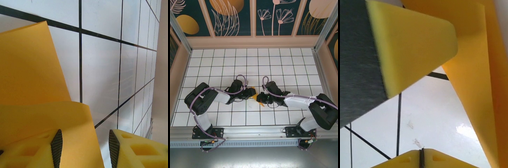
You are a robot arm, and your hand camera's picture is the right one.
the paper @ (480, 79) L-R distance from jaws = 0.04 metres right.
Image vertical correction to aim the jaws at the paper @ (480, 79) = Up.
